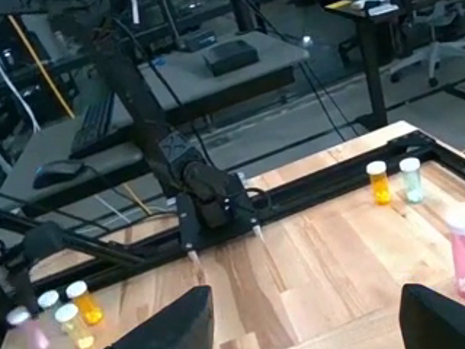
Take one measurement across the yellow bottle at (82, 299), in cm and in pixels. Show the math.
Real size ≈ 6.5 cm
Edge pixels: (73, 284), (96, 323)
Size in pixels = √((96 − 73)² + (323 − 284)²) = 45 px
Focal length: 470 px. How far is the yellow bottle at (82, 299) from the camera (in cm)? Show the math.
Distance = focal length × real size ÷ size in pixels = 470 × 6.5 ÷ 45 = 67.9 cm
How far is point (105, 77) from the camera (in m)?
0.60
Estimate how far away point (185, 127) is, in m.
1.03
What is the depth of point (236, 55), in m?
1.08
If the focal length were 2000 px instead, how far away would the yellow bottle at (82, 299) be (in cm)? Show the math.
Distance = focal length × real size ÷ size in pixels = 2000 × 6.5 ÷ 45 = 288.9 cm
